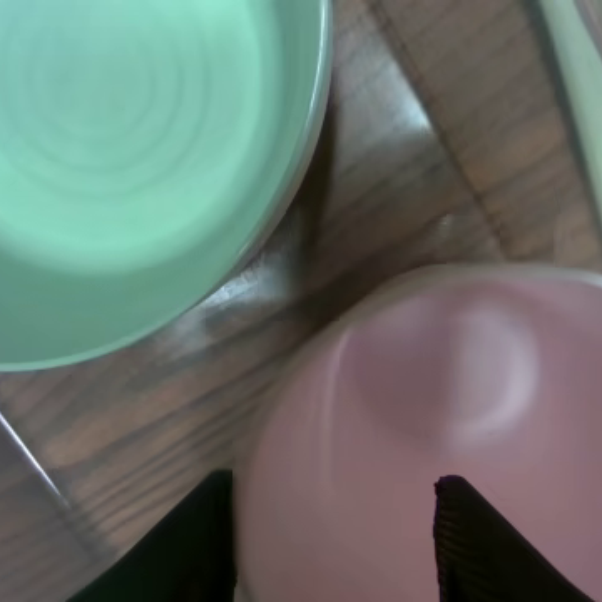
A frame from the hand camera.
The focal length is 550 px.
Is the gripper currently to the right of the teal bowl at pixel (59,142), so that it must move left?

yes

Would moving the gripper 0.046 m in its pointing direction leave it still before the teal bowl?

yes

How far above or below the gripper's pointing line is the teal bowl in the wrist camera image? I need it in m.

Nudge it 0.049 m up.

